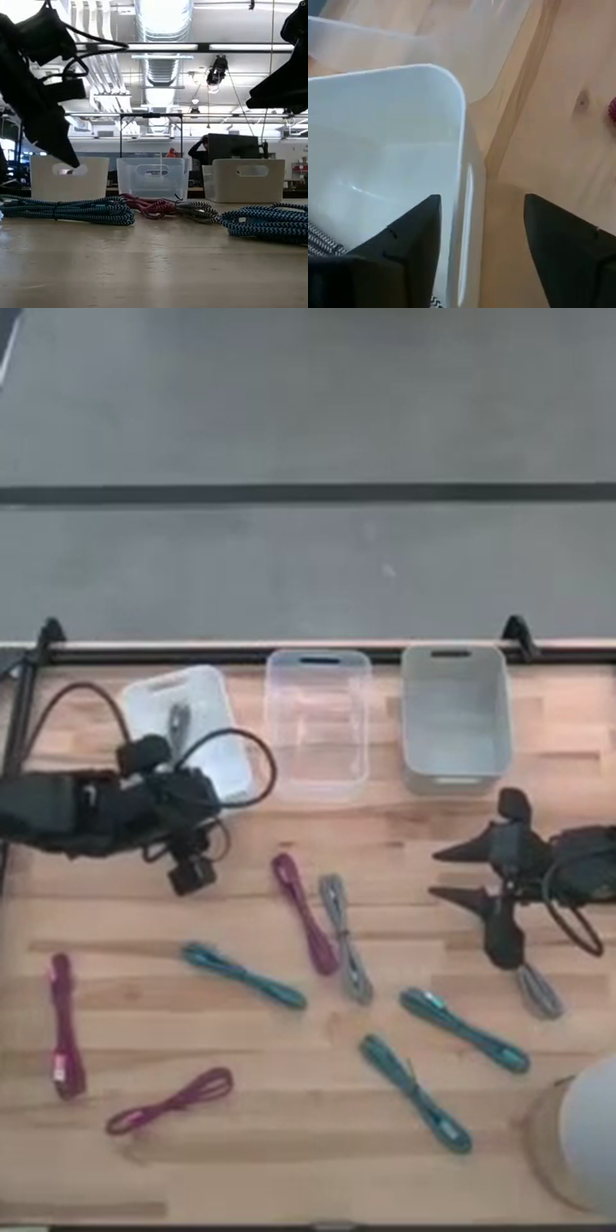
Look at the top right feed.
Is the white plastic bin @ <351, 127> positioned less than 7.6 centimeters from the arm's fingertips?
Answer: No
